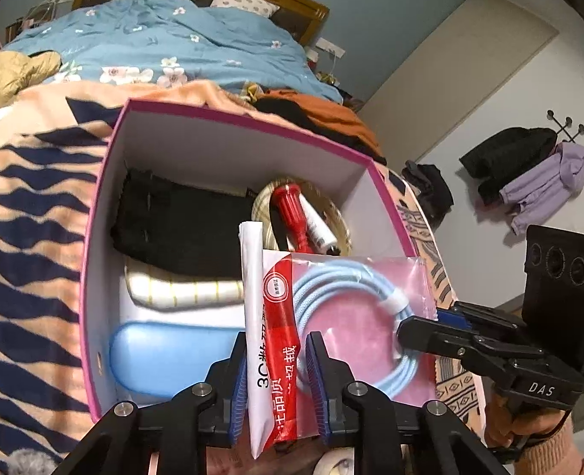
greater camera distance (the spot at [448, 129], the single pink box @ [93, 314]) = the spot at [448, 129]
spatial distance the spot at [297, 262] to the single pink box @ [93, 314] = 11.7 cm
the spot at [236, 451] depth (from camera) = 15.4 cm
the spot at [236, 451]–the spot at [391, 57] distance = 261.3 cm
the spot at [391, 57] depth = 181.1 cm
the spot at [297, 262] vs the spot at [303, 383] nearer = the spot at [303, 383]
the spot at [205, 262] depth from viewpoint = 22.4 cm
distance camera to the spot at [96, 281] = 12.7 cm
